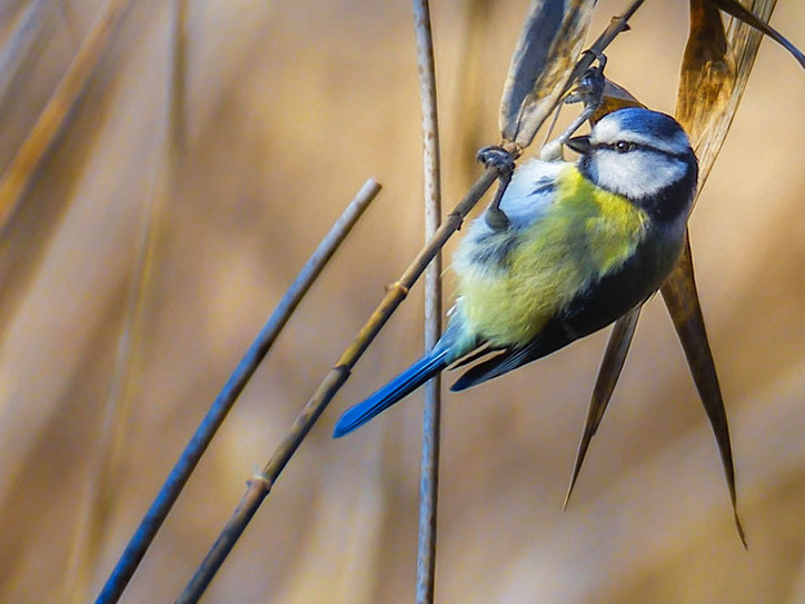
In this image, the depth of the thin vertical stem at (427, 333) is roughly 35.9 cm.
Along the camera's viewing axis, the blue tit is 38.9 cm out.
The distance between the lens and the long pointed leaf blade at (696, 116) is 34.1 cm.
The camera is separated from the surface at (565, 219) by 39.9 cm.
In camera coordinates, the surface at (500, 316) has a depth of 39.2 cm.
The distance between the camera and the surface at (640, 192) comes out to 37.7 cm.
